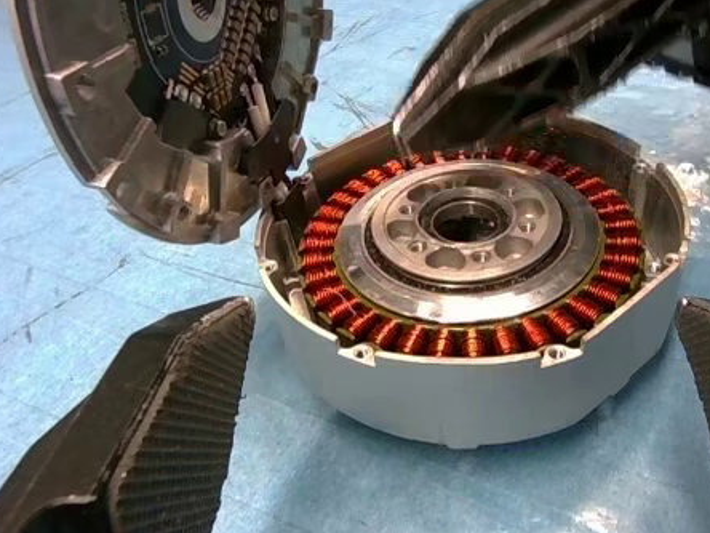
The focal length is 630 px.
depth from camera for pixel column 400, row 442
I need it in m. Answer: approx. 0.135 meters
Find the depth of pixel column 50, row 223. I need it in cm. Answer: approx. 22.2 centimeters
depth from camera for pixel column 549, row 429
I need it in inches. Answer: approx. 4.6 inches
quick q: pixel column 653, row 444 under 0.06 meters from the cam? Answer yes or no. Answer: no
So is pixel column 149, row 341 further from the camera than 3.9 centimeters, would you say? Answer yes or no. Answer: yes
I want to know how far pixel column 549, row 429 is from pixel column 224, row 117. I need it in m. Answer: approx. 0.092 meters
